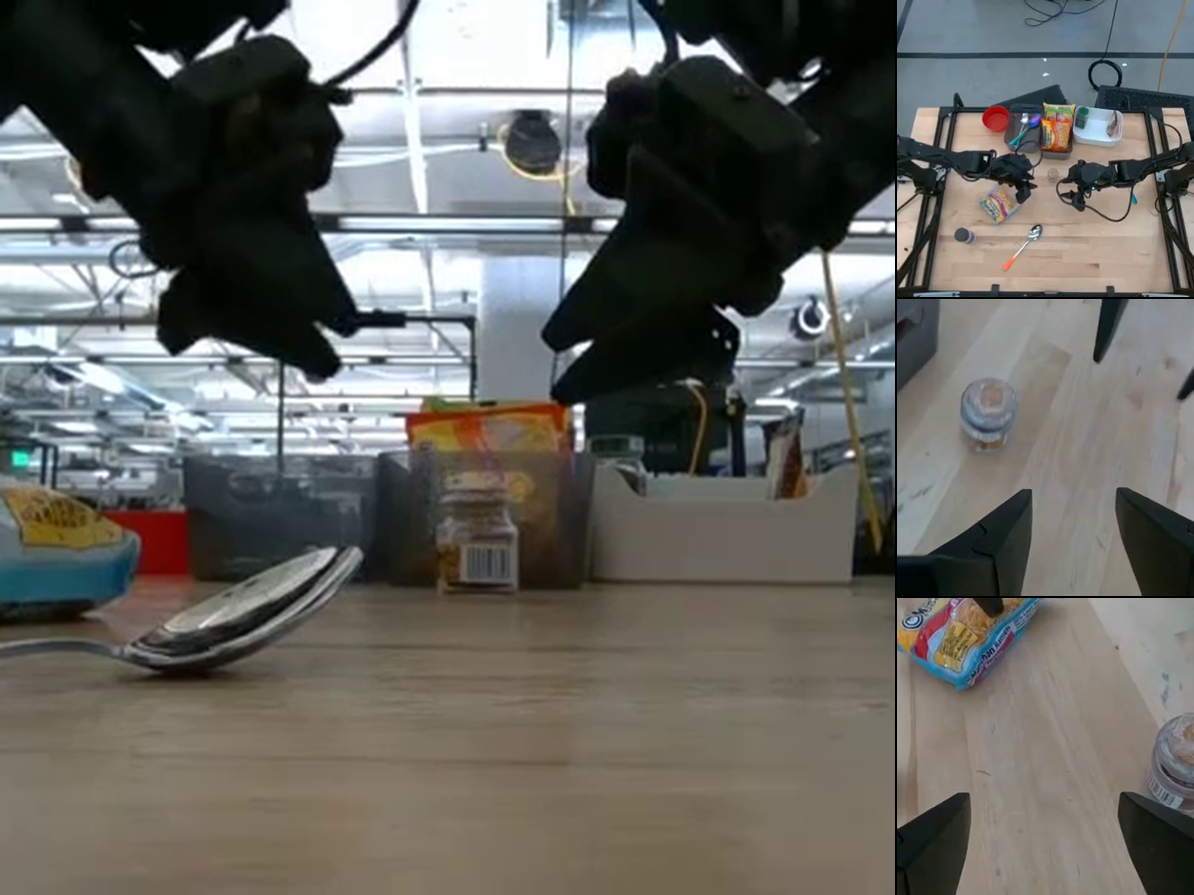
[request] What is the Euclidean distance between the spot at (x=1148, y=622) and the spot at (x=1090, y=780)? Report lengths in inches.
[reply] 6.2
[request] Report the depth value at the spot at (x=983, y=809). Report lengths in inches.
[reply] 8.7
[request] How far from the camera would you say the spot at (x=1060, y=708) is? Report lengths in inches.
[reply] 10.0
